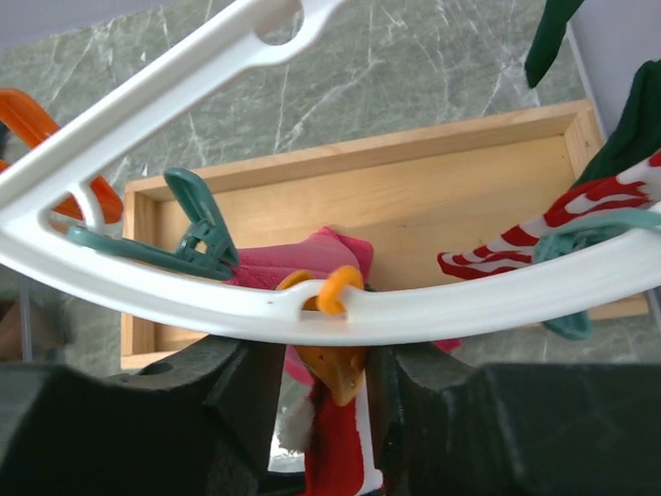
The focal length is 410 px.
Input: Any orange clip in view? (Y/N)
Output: Y
